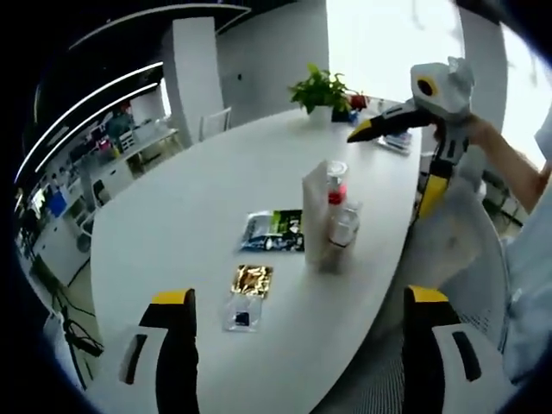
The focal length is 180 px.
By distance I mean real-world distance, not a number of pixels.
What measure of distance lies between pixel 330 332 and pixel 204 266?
25.6cm

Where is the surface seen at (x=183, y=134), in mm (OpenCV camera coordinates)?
(-1652, -1147, 2195)

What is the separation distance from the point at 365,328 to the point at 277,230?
0.250 meters

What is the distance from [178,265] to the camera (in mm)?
318

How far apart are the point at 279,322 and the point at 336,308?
0.290 feet

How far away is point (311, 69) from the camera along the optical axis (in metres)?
0.842

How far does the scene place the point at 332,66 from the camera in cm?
178.2

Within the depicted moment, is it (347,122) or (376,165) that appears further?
(347,122)

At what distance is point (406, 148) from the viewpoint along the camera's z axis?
66.9cm

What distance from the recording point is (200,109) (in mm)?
2083

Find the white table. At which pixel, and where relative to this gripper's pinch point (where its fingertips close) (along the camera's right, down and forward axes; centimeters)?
(172, 216), offset (-34.6, -3.8, 32.0)

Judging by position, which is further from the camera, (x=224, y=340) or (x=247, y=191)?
(x=247, y=191)

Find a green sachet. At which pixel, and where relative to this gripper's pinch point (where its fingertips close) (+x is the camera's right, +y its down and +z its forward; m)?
[274,230], offset (-0.037, -0.011, 0.250)

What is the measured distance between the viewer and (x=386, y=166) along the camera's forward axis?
1.878 feet

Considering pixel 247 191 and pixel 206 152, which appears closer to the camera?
pixel 247 191

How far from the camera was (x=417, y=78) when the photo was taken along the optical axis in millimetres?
132

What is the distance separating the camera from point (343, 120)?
41.00 inches

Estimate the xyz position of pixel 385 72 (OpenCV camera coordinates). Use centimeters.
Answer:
(109.1, -166.8, 150.0)

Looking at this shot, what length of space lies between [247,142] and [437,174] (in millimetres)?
842

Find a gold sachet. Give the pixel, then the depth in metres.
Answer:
(252,280), 0.292 metres
